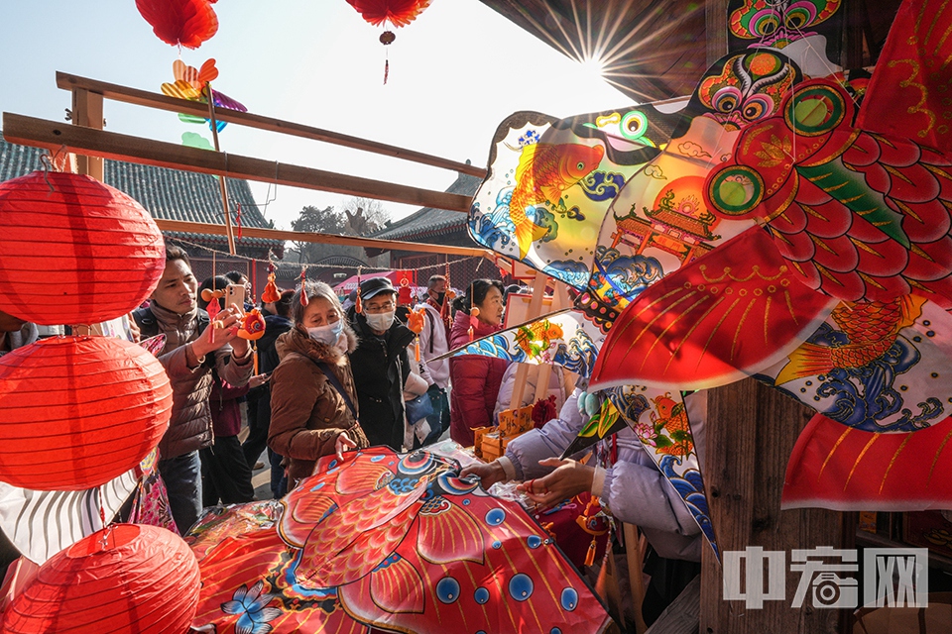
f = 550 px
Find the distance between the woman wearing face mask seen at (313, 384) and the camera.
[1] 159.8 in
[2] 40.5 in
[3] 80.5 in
[3] 80.5 in

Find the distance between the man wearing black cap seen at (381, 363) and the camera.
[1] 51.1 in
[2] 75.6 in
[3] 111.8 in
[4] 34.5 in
[3] 111.8 in

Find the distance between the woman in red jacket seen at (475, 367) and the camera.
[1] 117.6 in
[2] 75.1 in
[1] 117.6 in

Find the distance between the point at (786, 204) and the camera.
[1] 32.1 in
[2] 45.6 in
[1] 32.1 in

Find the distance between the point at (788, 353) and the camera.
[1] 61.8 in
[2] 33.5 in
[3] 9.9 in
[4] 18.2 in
[2] 33.5 in

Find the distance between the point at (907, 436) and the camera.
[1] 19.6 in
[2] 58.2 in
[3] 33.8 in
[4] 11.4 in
[3] 33.8 in

